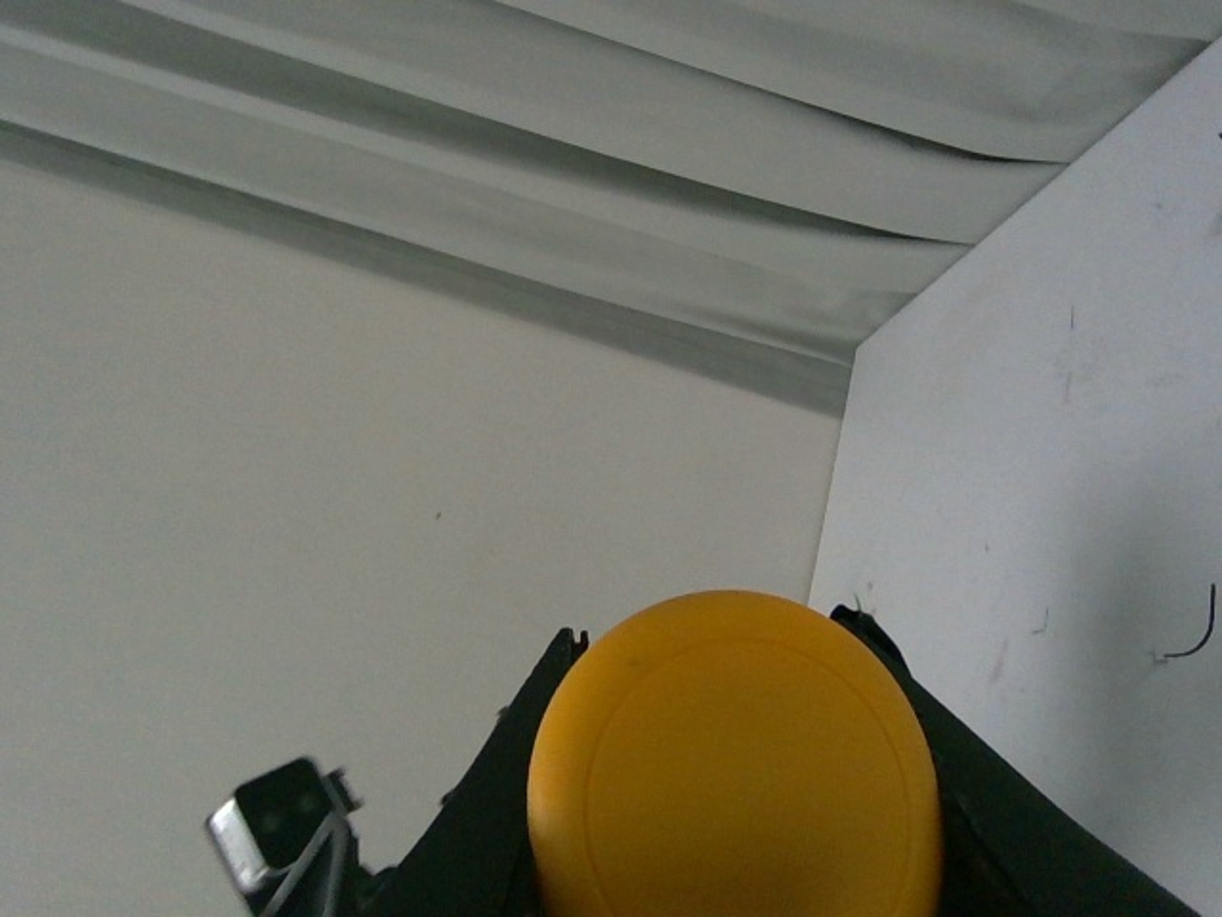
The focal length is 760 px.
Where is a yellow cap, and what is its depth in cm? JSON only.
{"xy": [732, 765], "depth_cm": 6.6}
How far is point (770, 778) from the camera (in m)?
0.066
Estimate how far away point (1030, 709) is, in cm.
44.9
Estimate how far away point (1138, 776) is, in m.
0.362
